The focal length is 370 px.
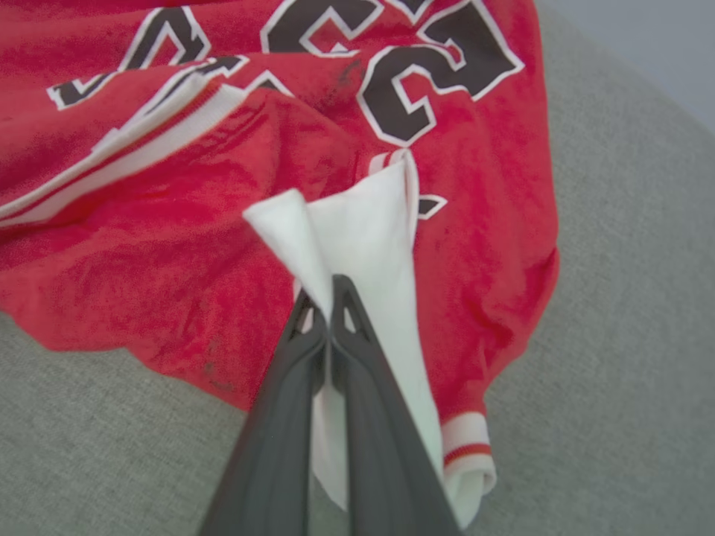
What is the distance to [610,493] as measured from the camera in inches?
6.78

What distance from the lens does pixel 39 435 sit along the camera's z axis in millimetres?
111

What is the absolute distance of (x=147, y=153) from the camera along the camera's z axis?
119mm

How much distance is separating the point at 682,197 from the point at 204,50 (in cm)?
27.2

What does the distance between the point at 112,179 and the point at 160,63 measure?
0.170 ft

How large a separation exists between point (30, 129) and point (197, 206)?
0.200ft

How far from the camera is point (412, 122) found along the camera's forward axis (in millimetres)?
157

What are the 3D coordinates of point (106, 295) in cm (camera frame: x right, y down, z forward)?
(-8.6, 0.9, 11.5)

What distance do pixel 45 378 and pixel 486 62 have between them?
222 millimetres

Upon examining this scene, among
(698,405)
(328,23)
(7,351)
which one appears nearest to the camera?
(7,351)

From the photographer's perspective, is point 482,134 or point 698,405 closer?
point 482,134

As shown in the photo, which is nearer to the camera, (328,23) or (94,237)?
(94,237)

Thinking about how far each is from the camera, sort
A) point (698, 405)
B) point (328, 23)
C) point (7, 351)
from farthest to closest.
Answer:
point (698, 405)
point (328, 23)
point (7, 351)

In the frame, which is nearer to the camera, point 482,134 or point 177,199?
point 177,199

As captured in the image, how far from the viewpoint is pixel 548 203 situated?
0.168 m

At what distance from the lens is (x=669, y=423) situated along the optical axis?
0.620ft

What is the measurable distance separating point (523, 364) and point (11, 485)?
20.1cm

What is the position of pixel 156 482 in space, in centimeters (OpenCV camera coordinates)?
(-7.0, 7.5, 11.9)

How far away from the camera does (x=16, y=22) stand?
12.1 centimetres

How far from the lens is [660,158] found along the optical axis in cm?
22.6

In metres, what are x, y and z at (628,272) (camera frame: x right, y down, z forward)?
(0.139, 0.002, 0.196)

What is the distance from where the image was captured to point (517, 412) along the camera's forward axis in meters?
0.163
